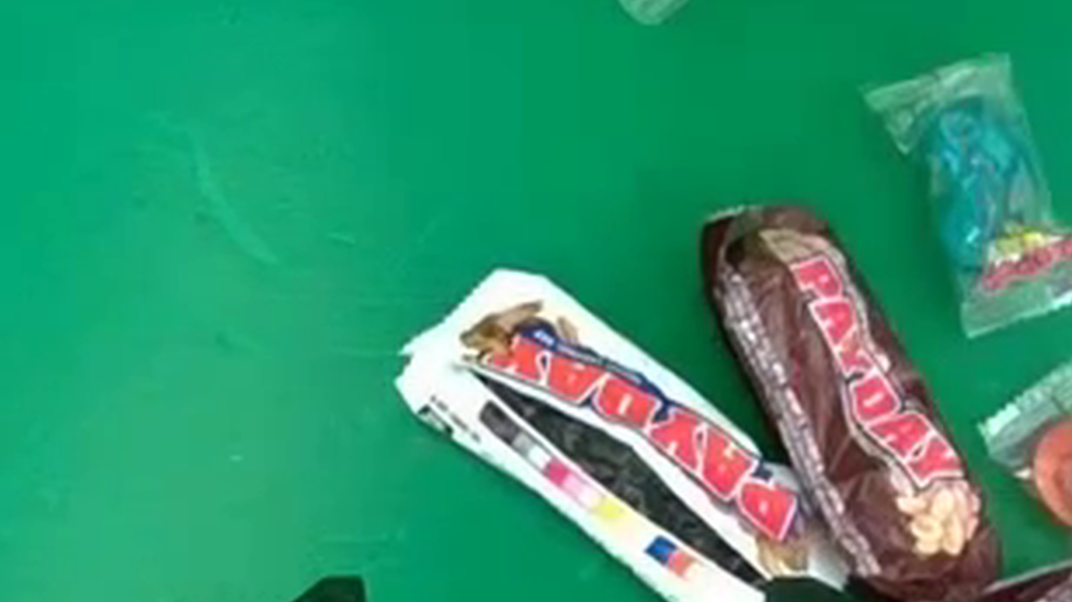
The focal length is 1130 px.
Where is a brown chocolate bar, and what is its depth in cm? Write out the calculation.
Position in the image: (809, 335)
Endpoints: (748, 211), (950, 601)
Span in the image = sqrt((950 - 748)^2 + (601 - 211)^2) = 439 px
True span ≈ 9.3 cm
Depth = focal length * true span / span in the image = 1130 * 9.3 / 439 = 23.9 cm
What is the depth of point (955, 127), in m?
0.270
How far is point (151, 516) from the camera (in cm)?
23.9
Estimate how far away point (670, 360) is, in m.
0.255
